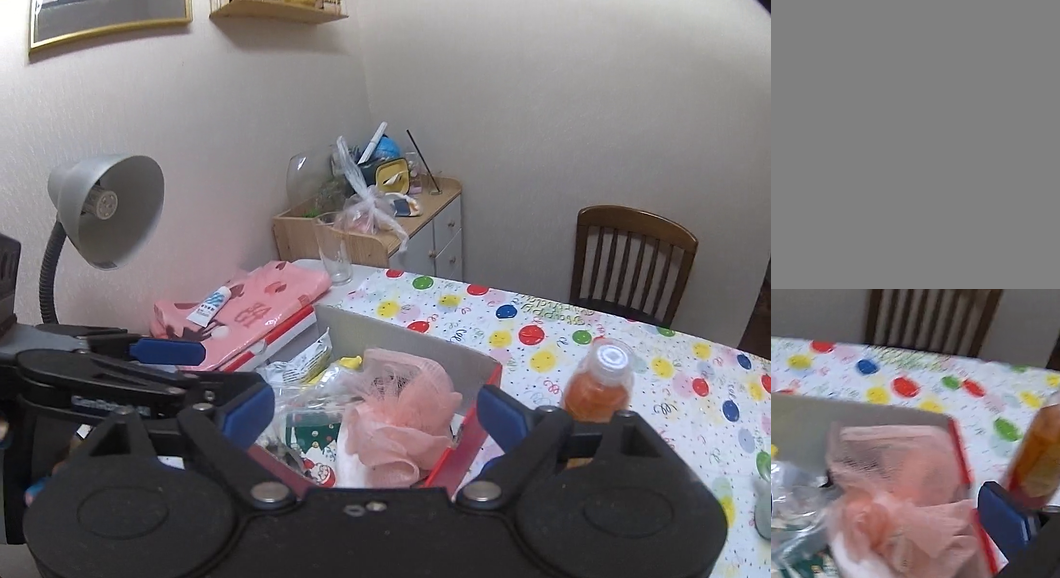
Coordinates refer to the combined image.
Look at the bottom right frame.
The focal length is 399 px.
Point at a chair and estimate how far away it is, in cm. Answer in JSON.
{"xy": [932, 304], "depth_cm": 135.5}
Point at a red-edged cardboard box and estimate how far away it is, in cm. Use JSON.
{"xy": [821, 414], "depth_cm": 39.6}
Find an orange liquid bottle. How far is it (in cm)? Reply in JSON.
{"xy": [1048, 448], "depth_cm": 36.2}
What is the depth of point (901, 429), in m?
0.32
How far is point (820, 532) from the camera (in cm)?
30.2
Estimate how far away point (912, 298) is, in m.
1.32
